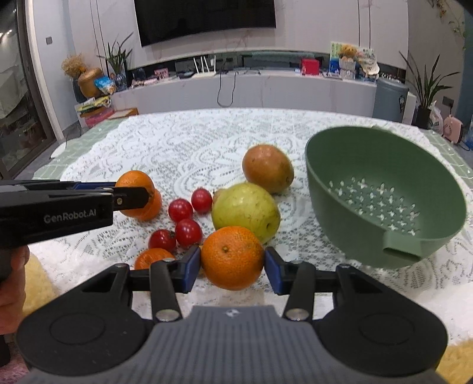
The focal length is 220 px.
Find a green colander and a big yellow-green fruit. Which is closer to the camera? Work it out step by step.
Green colander: at (386, 201), depth ≈ 25.6 cm
Big yellow-green fruit: at (244, 204), depth ≈ 19.8 cm
Depths: 19.8 < 25.6
Closer: big yellow-green fruit
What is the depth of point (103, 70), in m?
1.834
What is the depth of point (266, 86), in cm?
152.3
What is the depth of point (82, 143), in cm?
54.2
